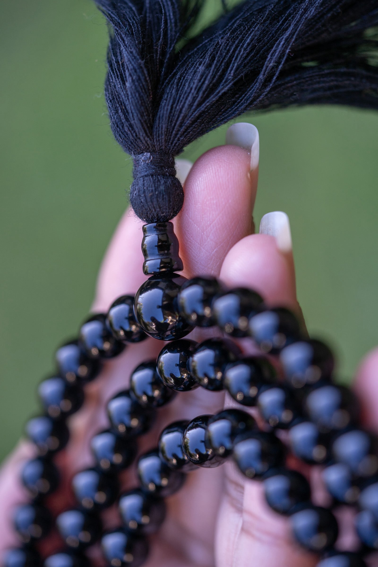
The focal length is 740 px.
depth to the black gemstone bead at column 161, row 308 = 0.120 m
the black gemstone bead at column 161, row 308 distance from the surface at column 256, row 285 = 0.016 m
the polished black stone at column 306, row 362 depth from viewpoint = 0.107 m
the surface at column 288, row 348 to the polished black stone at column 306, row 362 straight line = 0.004 m
